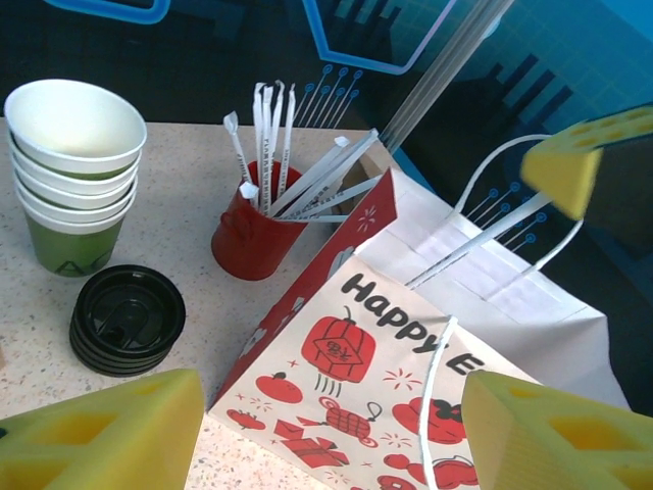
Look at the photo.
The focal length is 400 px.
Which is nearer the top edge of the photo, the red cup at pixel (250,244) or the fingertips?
The red cup at pixel (250,244) is nearer the top of the photo than the fingertips.
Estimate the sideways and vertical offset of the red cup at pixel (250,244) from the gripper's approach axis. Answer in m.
It's 0.09 m left and 0.13 m down in the gripper's frame.
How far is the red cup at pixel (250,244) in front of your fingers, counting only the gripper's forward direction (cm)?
About 32 cm, forward only.
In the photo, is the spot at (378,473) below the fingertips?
Yes.
